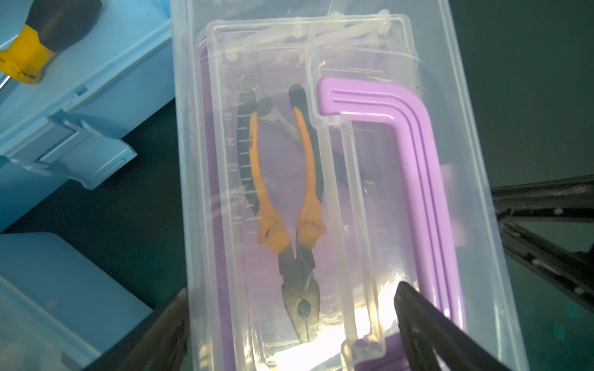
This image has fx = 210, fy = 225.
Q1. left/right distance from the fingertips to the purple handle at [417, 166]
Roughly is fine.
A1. right 0.06 m

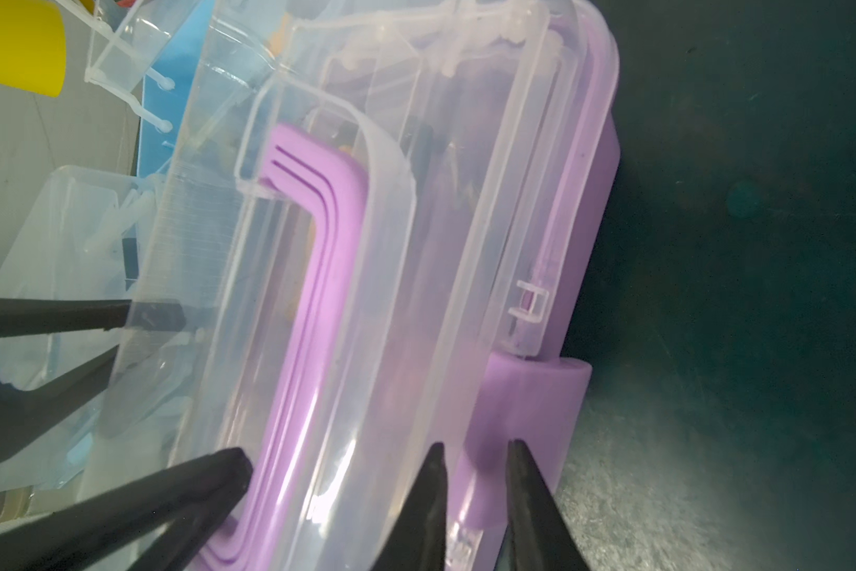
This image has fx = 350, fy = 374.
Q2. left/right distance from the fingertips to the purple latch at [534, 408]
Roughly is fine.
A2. right 0.02 m

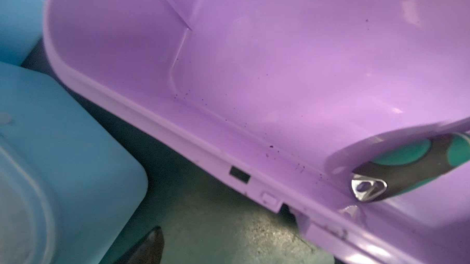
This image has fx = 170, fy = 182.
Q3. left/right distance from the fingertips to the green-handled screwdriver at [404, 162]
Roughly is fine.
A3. right 0.09 m

